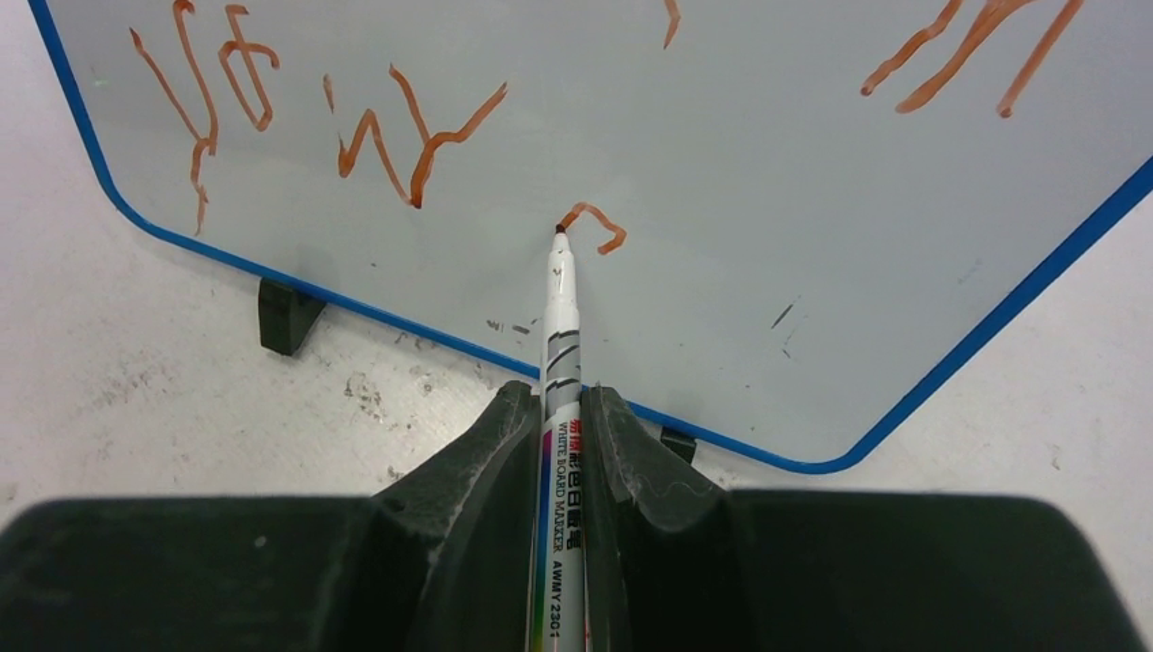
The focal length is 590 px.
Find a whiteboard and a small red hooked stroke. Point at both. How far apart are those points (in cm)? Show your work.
Whiteboard: pixel (816, 272), depth ≈ 16.5 cm
Small red hooked stroke: pixel (620, 234), depth ≈ 17.2 cm
Difference across the image ≈ 5.6 cm
Depth difference = 17.2 − 16.5 = 0.7 cm
Total distance = √(difference across the image² + depth difference²) = √(5.6² + 0.7²) = 5.6 cm
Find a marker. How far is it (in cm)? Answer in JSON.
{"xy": [560, 353], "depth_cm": 14.4}
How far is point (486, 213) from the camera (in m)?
0.179
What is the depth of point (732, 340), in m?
0.188
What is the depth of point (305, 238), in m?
0.203
